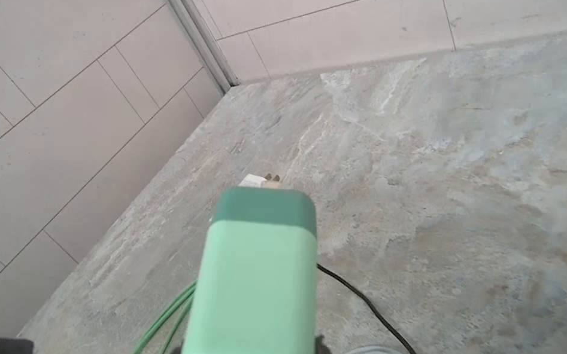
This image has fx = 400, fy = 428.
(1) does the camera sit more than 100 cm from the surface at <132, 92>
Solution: No.
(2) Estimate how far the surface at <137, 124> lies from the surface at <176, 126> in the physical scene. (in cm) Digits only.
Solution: 7.4
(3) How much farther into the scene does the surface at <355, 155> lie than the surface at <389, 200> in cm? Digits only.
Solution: 6.3
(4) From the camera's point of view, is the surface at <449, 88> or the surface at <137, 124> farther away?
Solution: surface at <137, 124>
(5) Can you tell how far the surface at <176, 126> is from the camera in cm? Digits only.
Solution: 69.3
